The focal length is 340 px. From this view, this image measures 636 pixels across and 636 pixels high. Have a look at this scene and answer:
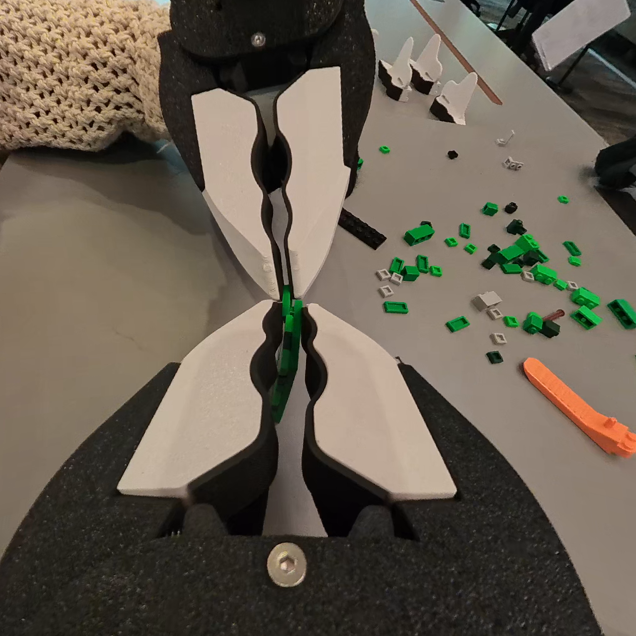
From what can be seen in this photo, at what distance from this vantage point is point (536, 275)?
292 millimetres

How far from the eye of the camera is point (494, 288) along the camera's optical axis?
27.9cm

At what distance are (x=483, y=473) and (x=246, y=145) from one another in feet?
0.458

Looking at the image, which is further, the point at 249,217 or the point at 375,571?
the point at 249,217

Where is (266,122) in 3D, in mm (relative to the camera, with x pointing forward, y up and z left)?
(168, 96, 27)

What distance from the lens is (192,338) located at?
18.8 cm

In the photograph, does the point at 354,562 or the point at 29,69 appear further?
the point at 29,69

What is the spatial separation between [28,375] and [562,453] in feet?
0.974

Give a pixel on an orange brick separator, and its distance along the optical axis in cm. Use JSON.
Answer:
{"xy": [578, 409], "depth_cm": 22.2}

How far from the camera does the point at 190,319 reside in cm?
19.4

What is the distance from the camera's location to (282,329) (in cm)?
13.1

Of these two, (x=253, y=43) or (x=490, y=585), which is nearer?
(x=490, y=585)

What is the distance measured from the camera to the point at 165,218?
0.235m

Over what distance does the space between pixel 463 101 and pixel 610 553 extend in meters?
0.503

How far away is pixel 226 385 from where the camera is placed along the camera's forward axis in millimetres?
84

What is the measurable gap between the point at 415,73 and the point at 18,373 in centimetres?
63.2

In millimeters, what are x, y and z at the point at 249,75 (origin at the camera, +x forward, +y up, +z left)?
(149, 106, 31)

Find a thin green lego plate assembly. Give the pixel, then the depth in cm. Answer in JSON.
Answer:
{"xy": [286, 348], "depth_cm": 13.2}

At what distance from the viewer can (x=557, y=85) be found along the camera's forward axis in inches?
123.34
